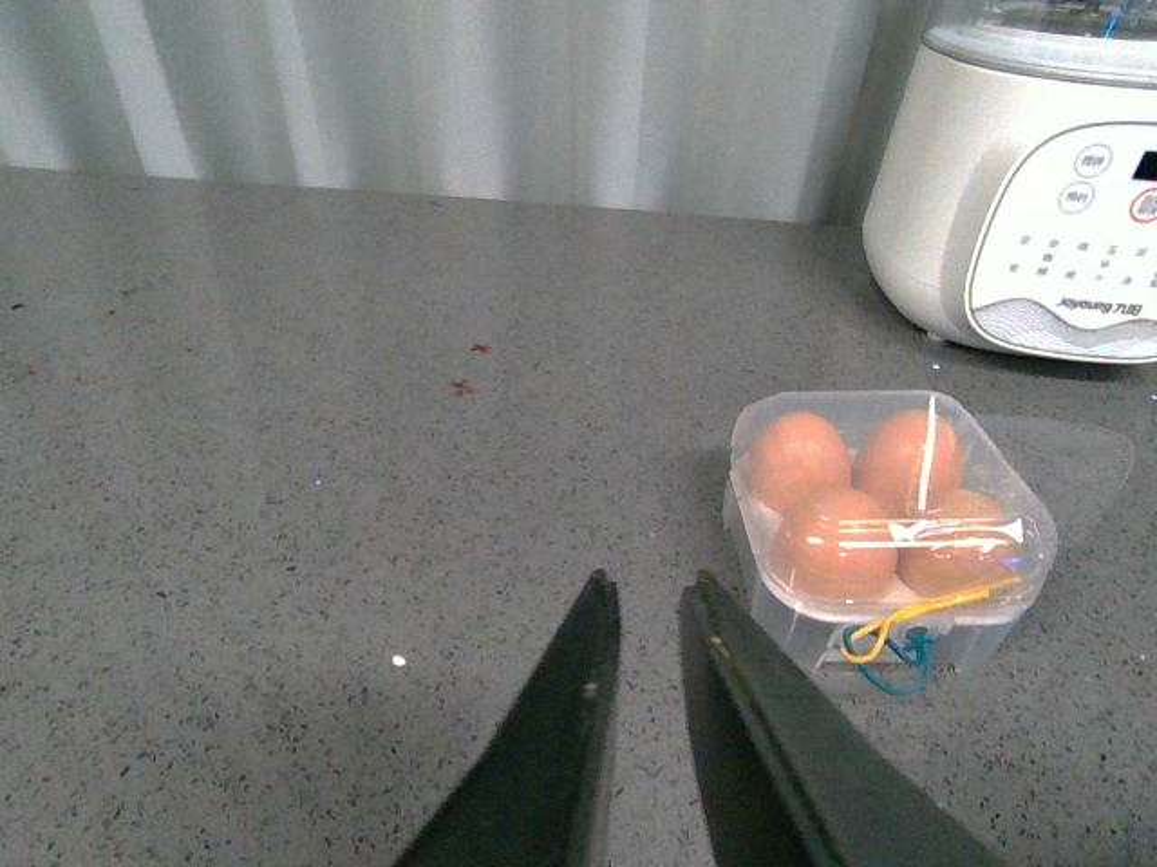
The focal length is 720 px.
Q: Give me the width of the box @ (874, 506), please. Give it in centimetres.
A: 11.6
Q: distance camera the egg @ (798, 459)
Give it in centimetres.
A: 27.9
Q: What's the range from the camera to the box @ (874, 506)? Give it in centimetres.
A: 24.9
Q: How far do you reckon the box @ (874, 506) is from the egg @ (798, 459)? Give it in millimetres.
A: 38
